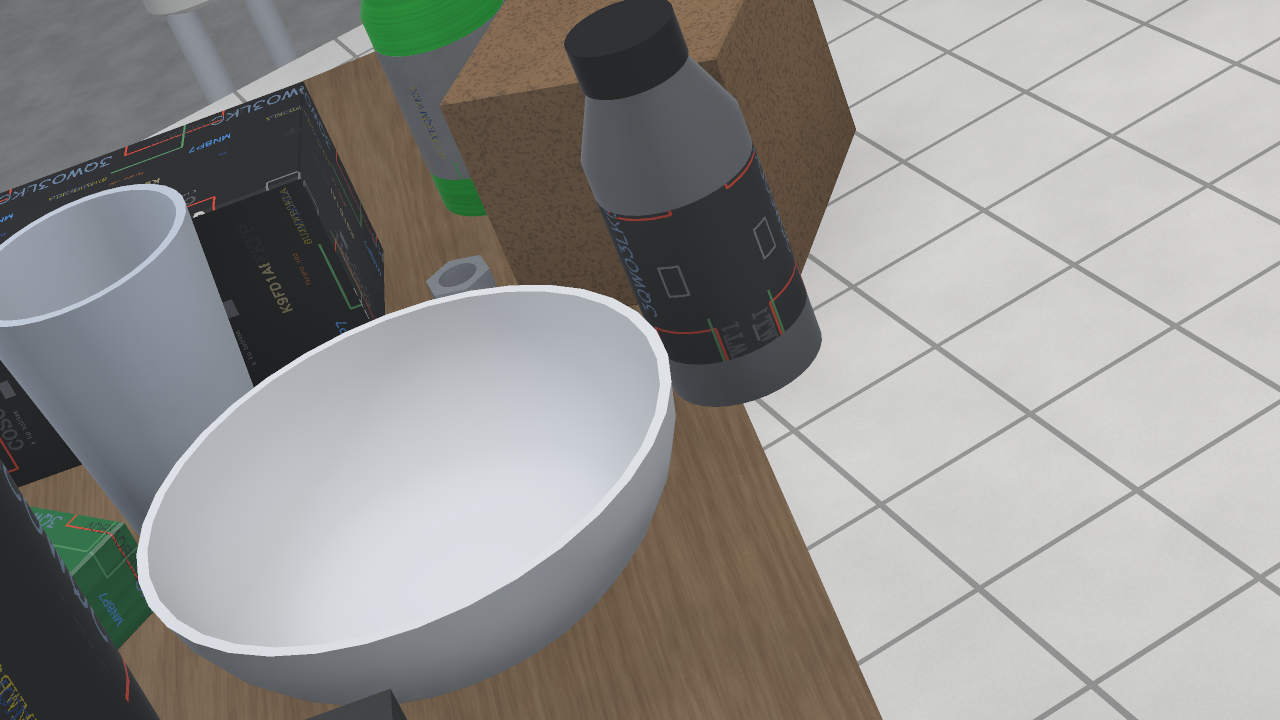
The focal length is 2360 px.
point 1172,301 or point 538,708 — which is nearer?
point 538,708

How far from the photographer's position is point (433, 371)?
0.659 meters

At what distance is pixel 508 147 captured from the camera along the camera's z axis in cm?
68.9

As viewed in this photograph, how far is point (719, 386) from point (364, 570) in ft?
0.358

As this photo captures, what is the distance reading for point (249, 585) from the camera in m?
0.625

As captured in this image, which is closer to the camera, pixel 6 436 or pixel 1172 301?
pixel 1172 301

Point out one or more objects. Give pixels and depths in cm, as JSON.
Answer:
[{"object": "cup", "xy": [122, 340], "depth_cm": 64.4}, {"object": "bowl", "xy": [417, 496], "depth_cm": 65.4}]

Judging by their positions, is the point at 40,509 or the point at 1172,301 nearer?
the point at 1172,301

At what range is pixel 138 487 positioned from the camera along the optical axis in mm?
675

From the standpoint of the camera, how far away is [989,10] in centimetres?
79.1

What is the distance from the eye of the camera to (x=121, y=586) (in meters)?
0.655

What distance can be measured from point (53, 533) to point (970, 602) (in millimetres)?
265

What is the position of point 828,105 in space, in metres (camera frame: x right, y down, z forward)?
(0.058, -0.079, 0.731)

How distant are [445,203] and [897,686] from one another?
1.048ft

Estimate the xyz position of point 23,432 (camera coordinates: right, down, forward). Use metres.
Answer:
(-0.193, 0.023, 0.739)

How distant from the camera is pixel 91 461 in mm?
674

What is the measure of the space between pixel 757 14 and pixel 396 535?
18.3 centimetres

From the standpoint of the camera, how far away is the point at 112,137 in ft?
9.967
